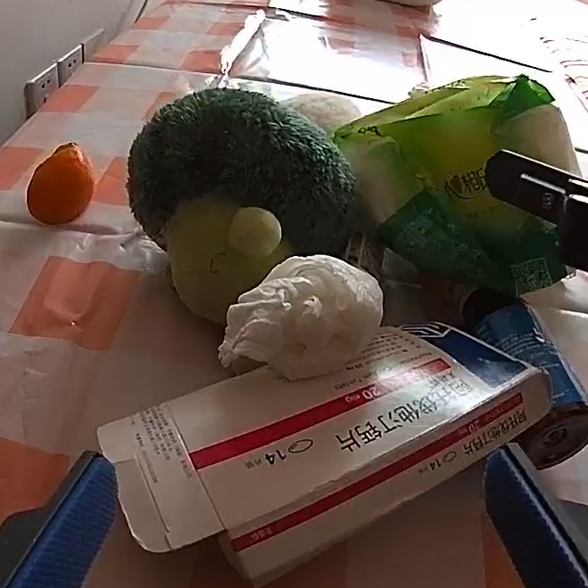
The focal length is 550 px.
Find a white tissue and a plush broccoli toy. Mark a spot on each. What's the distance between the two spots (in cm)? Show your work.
White tissue: pixel (312, 314), depth ≈ 17.1 cm
Plush broccoli toy: pixel (238, 185), depth ≈ 22.2 cm
Difference across the image ≈ 6.0 cm
Depth difference = 22.2 - 17.1 = 5.1 cm
Straight-line distance = √(difference across the image² + depth difference²) = √(6.0² + 5.1²) = 7.9 cm
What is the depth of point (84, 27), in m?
0.77
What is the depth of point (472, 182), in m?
0.24
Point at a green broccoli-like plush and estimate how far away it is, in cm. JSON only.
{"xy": [219, 141], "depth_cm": 21.8}
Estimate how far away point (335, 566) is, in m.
0.19
